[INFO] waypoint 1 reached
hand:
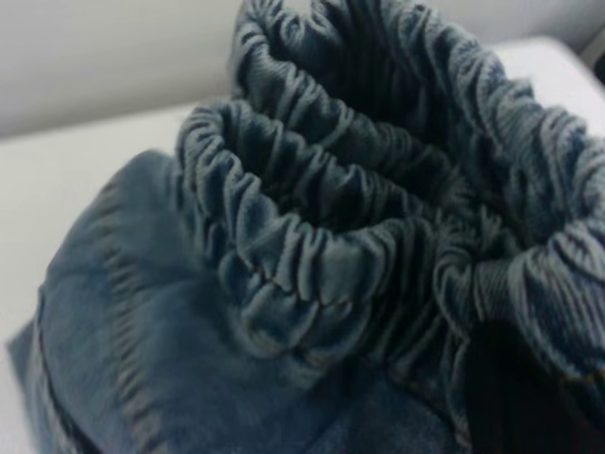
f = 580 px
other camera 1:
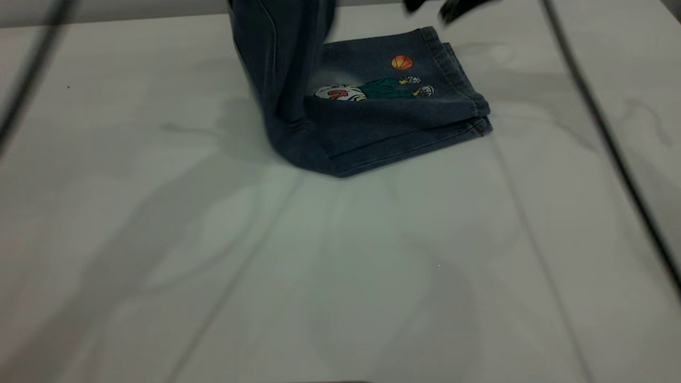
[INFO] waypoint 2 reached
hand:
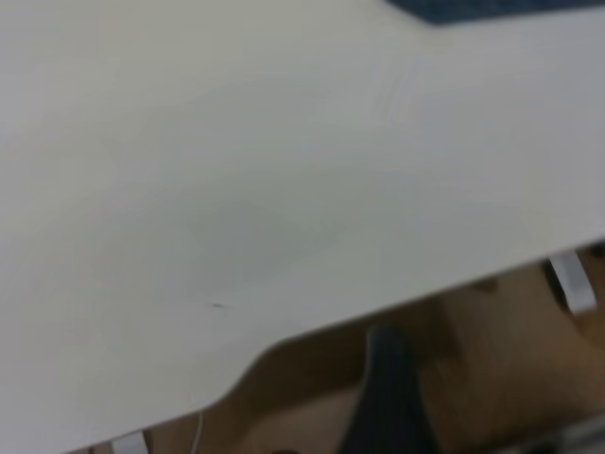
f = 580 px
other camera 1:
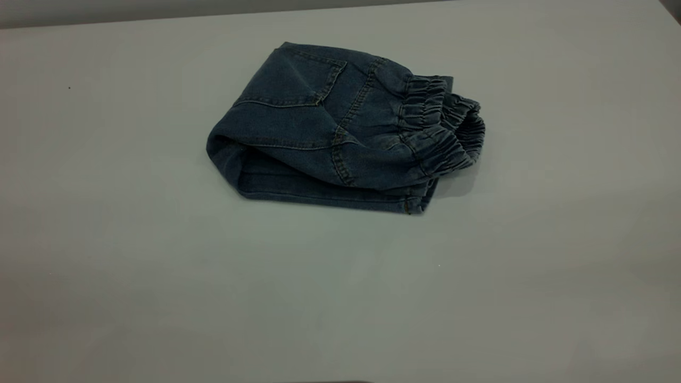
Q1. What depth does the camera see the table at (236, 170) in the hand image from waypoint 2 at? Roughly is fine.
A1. 411 millimetres

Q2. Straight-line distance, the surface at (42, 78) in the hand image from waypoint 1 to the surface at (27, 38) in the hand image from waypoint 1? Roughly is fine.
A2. 30 millimetres

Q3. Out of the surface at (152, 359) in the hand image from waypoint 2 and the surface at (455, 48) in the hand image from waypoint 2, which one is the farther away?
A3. the surface at (455, 48) in the hand image from waypoint 2

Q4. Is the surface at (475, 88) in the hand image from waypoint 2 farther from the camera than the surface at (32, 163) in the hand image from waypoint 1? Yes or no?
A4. yes

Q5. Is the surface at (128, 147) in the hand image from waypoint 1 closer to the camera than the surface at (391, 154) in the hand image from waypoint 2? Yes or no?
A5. yes

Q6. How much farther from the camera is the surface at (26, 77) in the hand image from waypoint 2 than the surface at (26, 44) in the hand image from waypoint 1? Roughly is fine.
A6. 80 millimetres

